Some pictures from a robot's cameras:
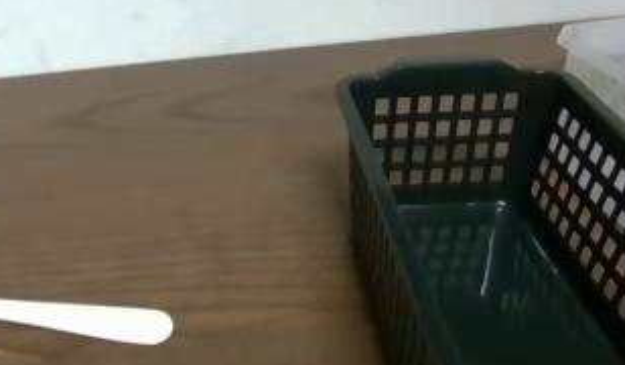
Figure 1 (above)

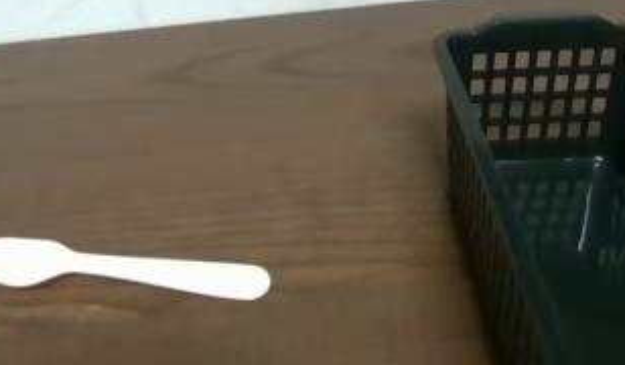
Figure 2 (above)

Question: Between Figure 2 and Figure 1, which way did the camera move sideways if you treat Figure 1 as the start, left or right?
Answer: left

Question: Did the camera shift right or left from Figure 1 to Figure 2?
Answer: left

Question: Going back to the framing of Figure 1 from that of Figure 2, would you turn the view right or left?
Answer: right

